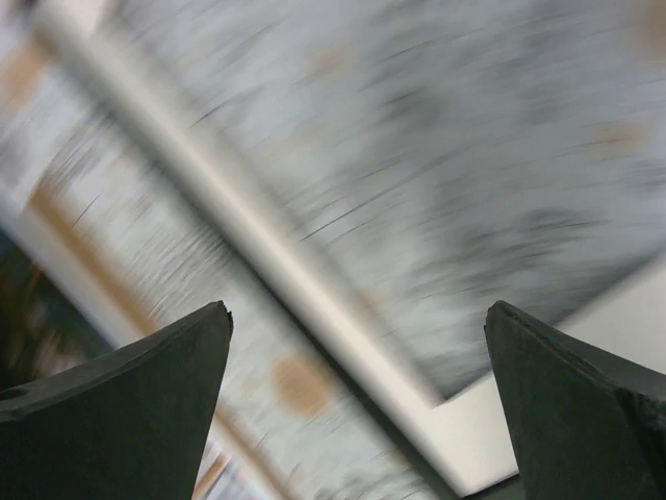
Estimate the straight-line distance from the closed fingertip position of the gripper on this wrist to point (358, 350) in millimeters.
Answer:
125

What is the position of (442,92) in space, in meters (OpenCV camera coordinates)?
(0.051, -0.073, 0.206)

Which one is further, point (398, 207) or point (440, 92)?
point (398, 207)

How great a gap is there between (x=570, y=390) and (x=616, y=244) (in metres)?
0.13

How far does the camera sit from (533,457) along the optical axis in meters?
0.11

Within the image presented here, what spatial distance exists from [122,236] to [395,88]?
0.23m

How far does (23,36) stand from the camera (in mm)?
323

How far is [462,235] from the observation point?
220 millimetres

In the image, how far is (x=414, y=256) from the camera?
0.23 metres

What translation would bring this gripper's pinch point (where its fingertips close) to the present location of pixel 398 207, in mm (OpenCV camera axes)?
(26, -42, 83)

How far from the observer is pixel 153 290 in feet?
1.10

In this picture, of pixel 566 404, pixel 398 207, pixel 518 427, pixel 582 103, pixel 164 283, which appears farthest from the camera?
pixel 164 283

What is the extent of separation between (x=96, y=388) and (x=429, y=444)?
22.4 cm

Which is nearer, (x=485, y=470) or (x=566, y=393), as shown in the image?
(x=566, y=393)

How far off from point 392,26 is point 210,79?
0.368 feet

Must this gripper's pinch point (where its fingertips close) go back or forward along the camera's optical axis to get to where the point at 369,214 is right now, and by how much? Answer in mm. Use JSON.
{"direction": "forward", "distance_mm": 91}

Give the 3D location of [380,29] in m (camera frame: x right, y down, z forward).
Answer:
(0.023, -0.104, 0.212)

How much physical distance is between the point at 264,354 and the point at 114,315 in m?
0.14

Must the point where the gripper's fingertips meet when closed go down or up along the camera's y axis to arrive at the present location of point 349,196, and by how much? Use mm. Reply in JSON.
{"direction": "up", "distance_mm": 49}

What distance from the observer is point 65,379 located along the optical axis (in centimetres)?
8.6

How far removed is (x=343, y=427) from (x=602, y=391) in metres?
0.24

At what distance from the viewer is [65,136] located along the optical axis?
1.092 feet

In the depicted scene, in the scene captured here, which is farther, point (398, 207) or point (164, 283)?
point (164, 283)

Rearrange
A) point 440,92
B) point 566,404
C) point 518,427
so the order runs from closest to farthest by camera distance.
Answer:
point 566,404 → point 518,427 → point 440,92

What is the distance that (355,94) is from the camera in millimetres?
226

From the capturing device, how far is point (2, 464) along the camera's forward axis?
58mm

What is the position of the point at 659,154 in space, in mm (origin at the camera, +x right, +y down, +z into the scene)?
(132, -39, 174)
